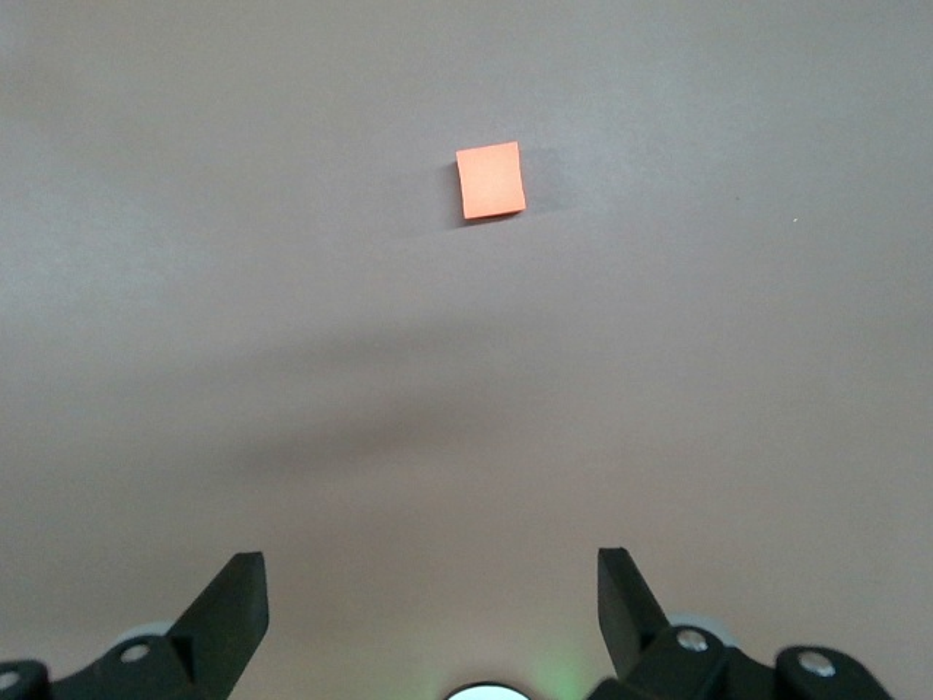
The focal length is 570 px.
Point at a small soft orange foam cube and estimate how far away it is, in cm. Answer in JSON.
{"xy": [490, 168], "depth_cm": 54.3}
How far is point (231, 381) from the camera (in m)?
0.632
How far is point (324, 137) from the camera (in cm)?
57.9
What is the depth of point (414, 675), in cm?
70.2
